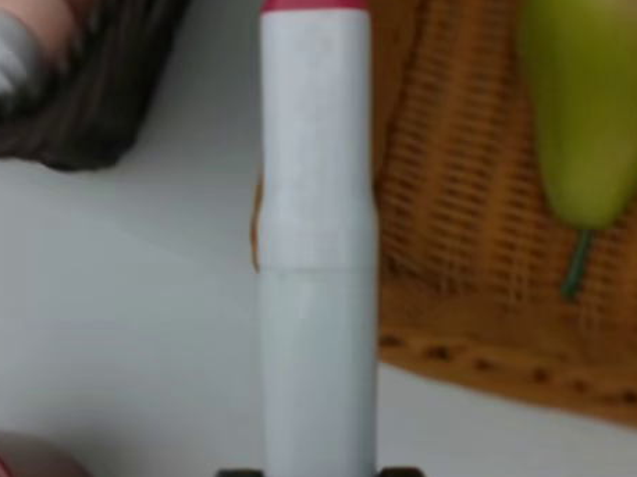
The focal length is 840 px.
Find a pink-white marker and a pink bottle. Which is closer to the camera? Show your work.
Pink-white marker: pixel (319, 213), depth ≈ 9.8 cm
Pink bottle: pixel (10, 17), depth ≈ 23.4 cm
Compare the depths: 9.8 < 23.4
Answer: pink-white marker
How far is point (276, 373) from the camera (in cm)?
10.2
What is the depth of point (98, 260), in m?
0.321
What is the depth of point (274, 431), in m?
0.103
